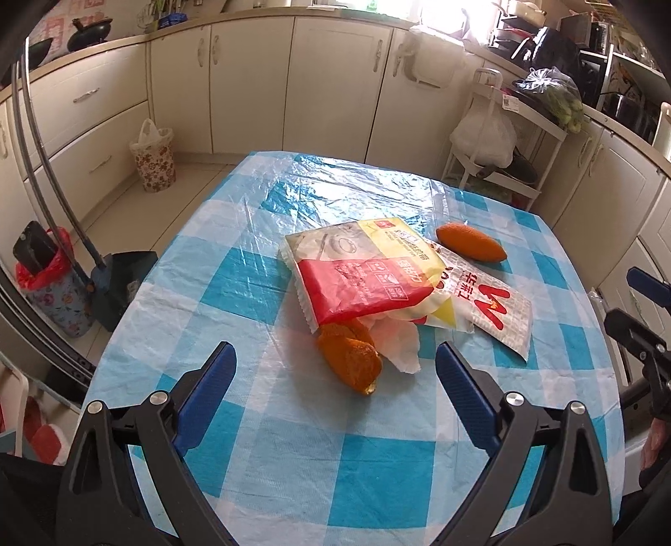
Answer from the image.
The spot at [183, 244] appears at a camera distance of 0.193 m.
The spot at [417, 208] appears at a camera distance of 0.281 m.
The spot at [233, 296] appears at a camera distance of 0.170 m.
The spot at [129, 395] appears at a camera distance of 0.106 m.
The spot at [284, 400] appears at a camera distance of 0.130 m.
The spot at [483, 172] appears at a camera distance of 0.670 m.
